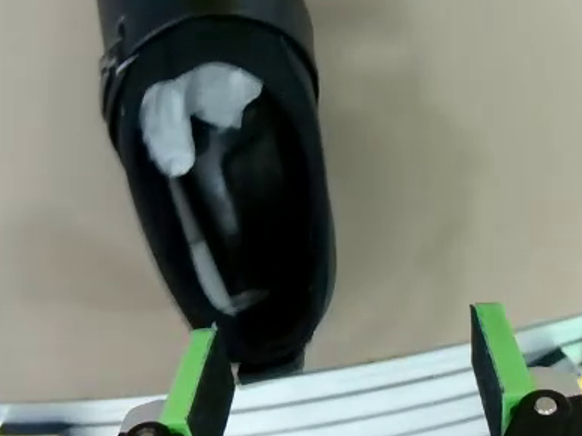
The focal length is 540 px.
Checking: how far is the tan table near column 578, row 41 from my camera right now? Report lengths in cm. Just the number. 25.2
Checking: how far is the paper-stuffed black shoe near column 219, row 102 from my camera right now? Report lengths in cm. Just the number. 17.0
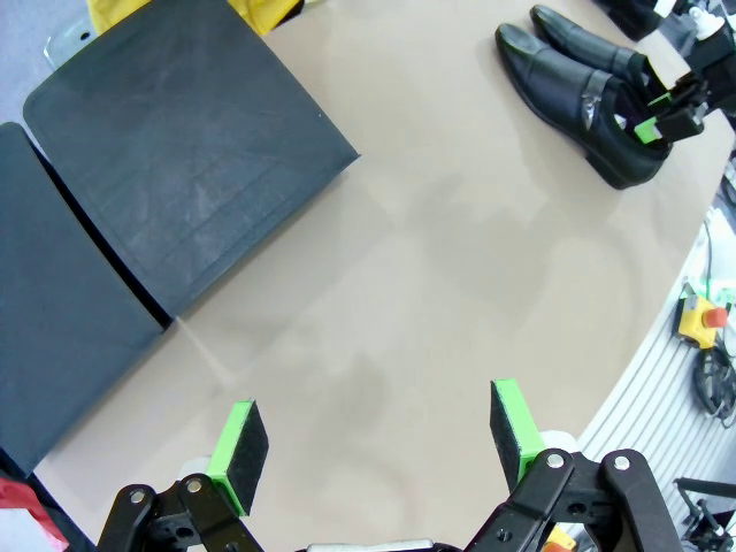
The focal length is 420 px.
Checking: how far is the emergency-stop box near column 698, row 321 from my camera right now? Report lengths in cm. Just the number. 57.9
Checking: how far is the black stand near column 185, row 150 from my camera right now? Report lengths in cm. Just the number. 31.3
